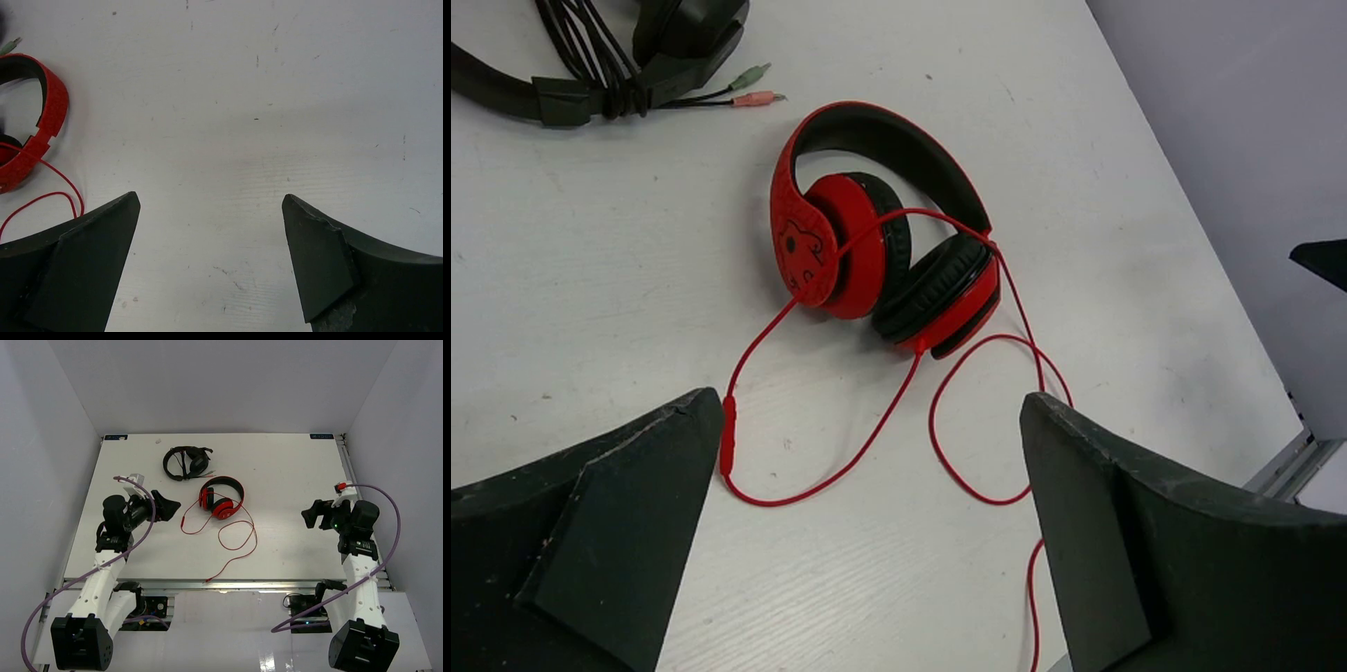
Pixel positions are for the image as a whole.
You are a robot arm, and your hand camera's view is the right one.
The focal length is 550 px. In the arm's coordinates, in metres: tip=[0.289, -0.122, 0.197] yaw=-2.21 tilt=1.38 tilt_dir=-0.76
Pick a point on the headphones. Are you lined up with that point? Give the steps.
Headphones: at (822, 246)
Where the gripper would land if lowered straight down: (701, 502)
Gap right in the picture ≈ 0.029 m
Gap up in the picture ≈ 0.131 m
Picture right, in the arm's axes = (cos(yaw), sin(yaw)) = (cos(-2.21), sin(-2.21)) = (-0.597, -0.803)
Picture up, in the arm's axes = (-sin(yaw), cos(yaw)) = (0.803, -0.597)
Move = gap right × picture right + gap up × picture up = 0.029 × (-0.597, -0.803) + 0.131 × (0.803, -0.597) = (0.088, -0.101) m
New position = tip + move = (0.289, -0.122) + (0.088, -0.101) = (0.377, -0.223) m
Distance to move = √(0.088² + (-0.101)²) = 0.134 m
Lined up (within 0.02 m)? 0.134 ≥ 0.02, so no
